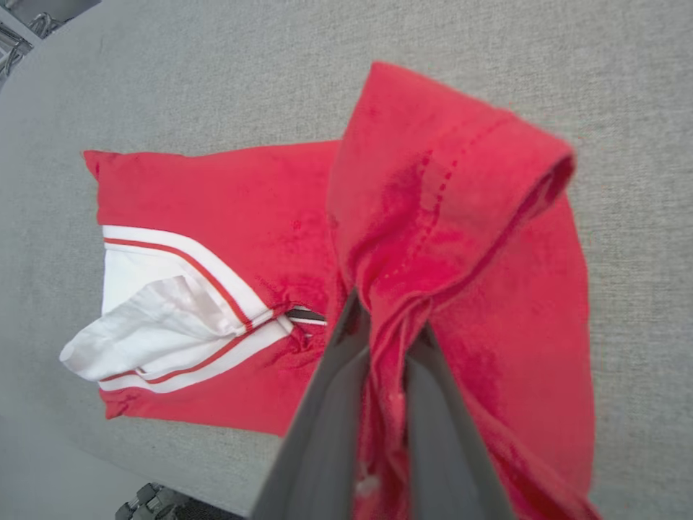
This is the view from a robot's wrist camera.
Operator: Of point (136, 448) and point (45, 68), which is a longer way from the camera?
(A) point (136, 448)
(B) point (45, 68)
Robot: B
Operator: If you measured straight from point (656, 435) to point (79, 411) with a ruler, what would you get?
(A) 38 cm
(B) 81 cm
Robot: A
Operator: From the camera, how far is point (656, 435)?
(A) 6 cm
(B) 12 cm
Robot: B
